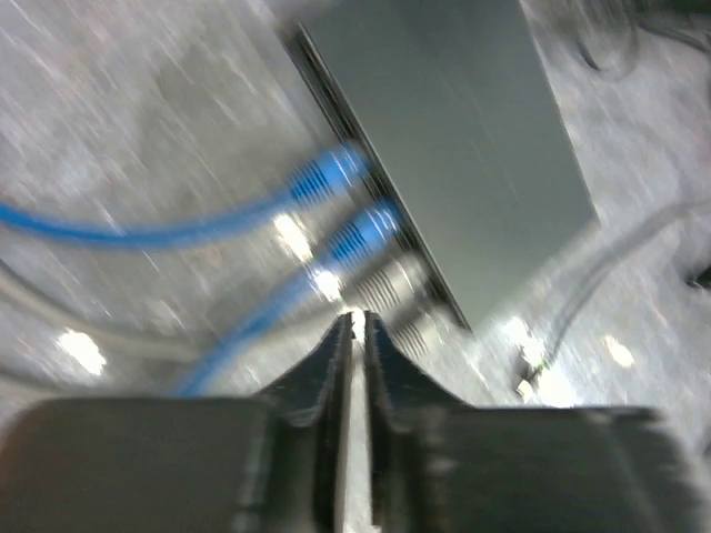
Find the depth of the point at column 282, row 271. I need it in inches. Roughly is fine. Digits only.
Answer:
8
Estimate the distance from the camera to the point at column 367, row 107. I need it in inches. Roughly is fine. Digits only.
Answer:
7
Camera distance of the point at column 283, row 59? I need it in inches. Roughly is fine. Digits only.
Answer:
7
Please tell me the depth of the point at column 103, row 245 as seen from the camera. I need it in inches. Roughly is fine. Digits only.
Answer:
6
is the point at column 257, row 170 further away than 18 in from cam
Answer yes or no.
Answer:
no
Tell me the distance from the viewpoint to the point at column 526, row 207. I need it in inches. Roughly is fine. Digits only.
Answer:
8
Along the viewing direction, how far away is the point at column 521, row 83? I need it in inches. Roughly is fine. Digits only.
Answer:
8
Give me the direct distance from the point at column 283, row 59 to the point at column 257, row 170. I need it in inches. Roughly is fine. Digits only.
Answer:
2
